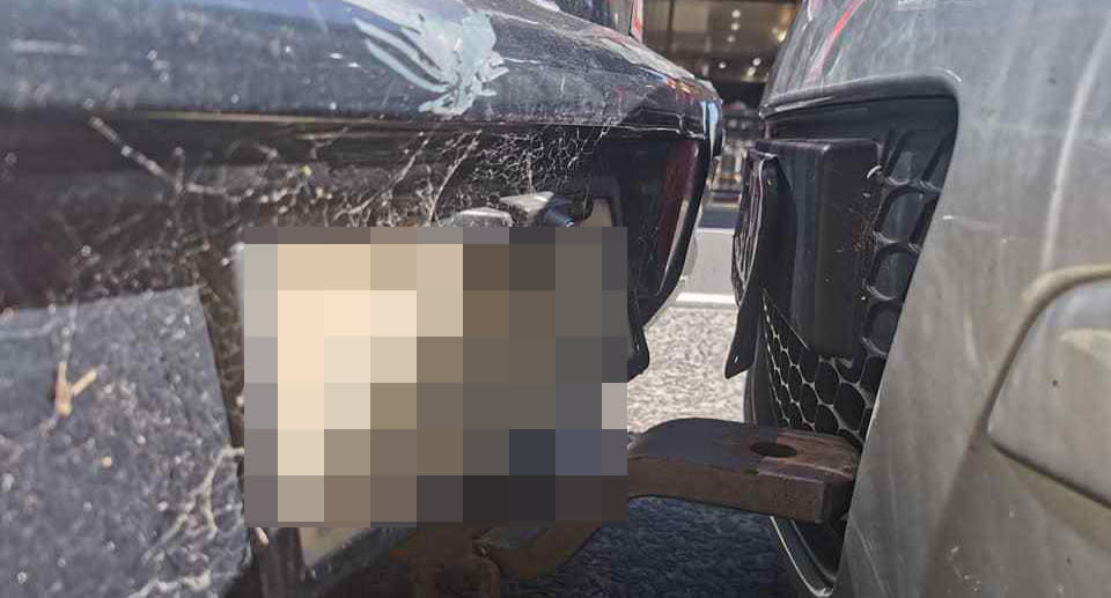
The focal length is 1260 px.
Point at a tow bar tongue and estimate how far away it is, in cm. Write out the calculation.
Pixel: (704, 478)
Edge pixels: (398, 554), (850, 447)
Size in the image = sqrt((850 - 398)^2 + (554 - 447)^2) = 464 px
True size: about 24.7 cm
Distance = focal length * true size / size in the image = 1260 * 24.7 / 464 = 67.1 cm
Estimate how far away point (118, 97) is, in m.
0.438
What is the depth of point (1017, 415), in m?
0.513
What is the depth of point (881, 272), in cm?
66.8
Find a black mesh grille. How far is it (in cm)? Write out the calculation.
Pixel: (883, 289)
Edge pixels: (804, 428), (936, 132)
Size in the image = sqrt((936 - 804)^2 + (428 - 132)^2) = 324 px
True size: about 17.4 cm
Distance = focal length * true size / size in the image = 1260 * 17.4 / 324 = 67.7 cm
